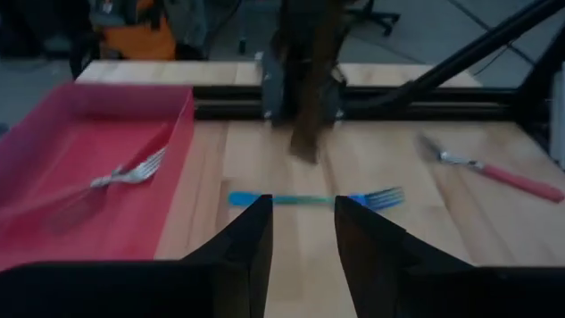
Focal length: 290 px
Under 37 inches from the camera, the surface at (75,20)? No
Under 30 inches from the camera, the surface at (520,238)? Yes
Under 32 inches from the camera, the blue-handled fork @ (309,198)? Yes
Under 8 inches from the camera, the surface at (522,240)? No
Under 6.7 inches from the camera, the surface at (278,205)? No
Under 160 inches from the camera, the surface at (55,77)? Yes
